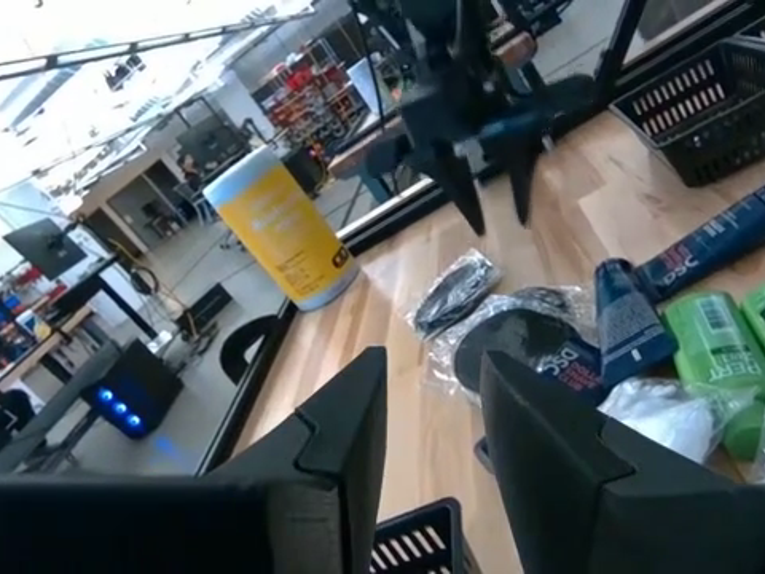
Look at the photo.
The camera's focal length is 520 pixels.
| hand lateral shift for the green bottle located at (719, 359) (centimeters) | 14.6 right |
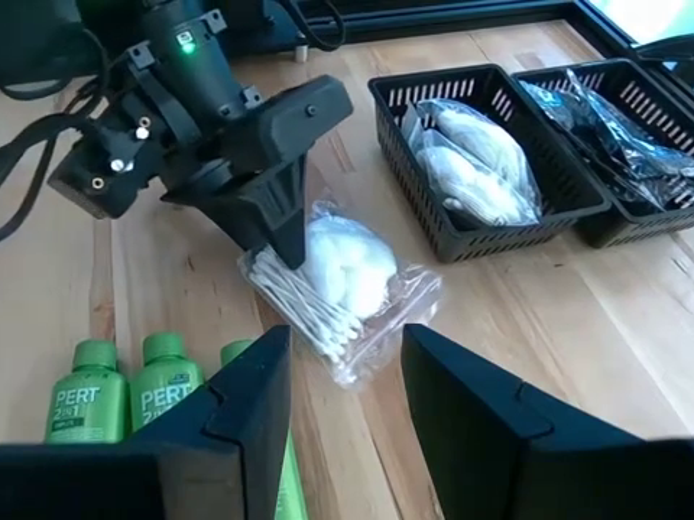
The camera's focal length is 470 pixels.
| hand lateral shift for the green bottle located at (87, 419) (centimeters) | 12.1 left |
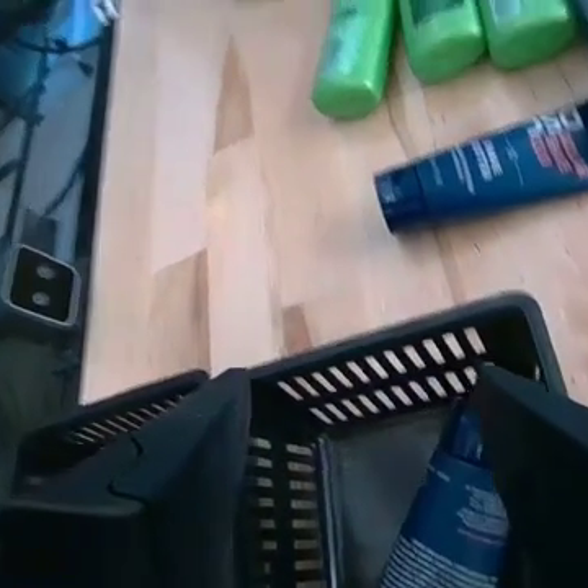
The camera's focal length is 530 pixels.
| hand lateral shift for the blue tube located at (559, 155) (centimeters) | 8.5 right |
